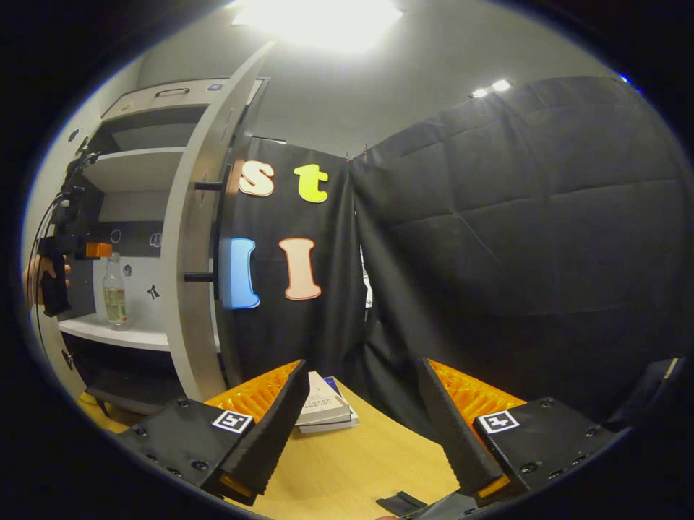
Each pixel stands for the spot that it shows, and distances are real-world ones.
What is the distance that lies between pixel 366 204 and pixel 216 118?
972 millimetres

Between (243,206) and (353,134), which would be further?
(353,134)

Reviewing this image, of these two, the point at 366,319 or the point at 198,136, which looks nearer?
the point at 198,136

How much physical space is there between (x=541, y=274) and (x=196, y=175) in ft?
2.383

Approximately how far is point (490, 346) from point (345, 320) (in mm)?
664

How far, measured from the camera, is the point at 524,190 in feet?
1.594

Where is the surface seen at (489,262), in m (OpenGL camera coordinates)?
(0.413, -0.006, -0.581)

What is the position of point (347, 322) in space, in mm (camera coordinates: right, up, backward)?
(-1, -334, -1049)

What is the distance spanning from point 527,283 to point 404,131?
91.7cm

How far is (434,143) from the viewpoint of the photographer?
0.772 metres

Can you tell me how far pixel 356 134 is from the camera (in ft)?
4.242

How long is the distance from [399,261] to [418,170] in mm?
434

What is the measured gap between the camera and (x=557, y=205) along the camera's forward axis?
0.405 metres

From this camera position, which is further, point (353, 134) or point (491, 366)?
point (353, 134)

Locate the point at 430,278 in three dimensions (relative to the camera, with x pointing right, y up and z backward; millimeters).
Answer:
(294, -73, -771)

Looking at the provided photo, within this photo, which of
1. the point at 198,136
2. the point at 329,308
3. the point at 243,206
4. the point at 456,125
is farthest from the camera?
the point at 329,308

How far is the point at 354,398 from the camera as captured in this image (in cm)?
65.7

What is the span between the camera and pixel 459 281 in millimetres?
665

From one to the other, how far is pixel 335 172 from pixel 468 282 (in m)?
0.975

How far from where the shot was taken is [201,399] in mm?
146

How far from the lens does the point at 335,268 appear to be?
3.579 ft

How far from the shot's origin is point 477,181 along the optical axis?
0.617 metres

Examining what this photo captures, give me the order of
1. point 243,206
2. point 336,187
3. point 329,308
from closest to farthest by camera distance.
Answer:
1. point 243,206
2. point 329,308
3. point 336,187
